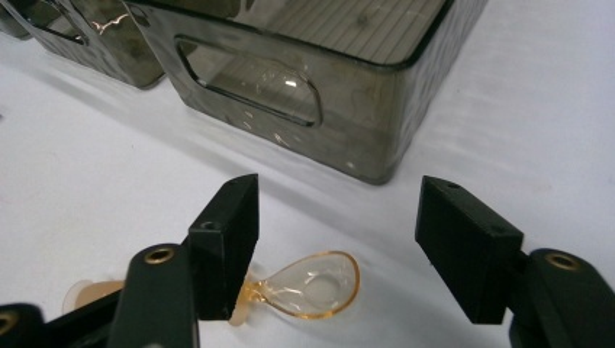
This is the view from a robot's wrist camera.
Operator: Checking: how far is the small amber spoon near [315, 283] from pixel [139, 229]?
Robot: 4.0 inches.
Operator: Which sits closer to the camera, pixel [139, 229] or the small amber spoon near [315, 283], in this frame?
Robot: The small amber spoon near [315, 283].
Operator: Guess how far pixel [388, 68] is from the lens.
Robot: 3.9 inches.
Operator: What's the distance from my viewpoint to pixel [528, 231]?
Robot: 5.5 inches.
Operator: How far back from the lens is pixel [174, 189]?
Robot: 7.1 inches.
